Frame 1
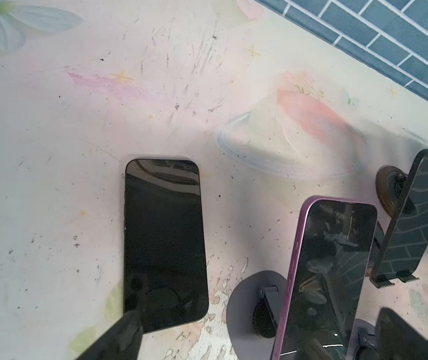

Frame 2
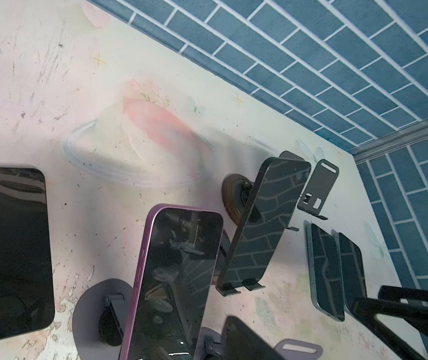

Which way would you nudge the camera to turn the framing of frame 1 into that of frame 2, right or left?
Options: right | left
right

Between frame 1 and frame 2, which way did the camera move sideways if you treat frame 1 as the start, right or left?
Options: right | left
right

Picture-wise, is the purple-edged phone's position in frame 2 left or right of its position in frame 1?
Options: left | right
left

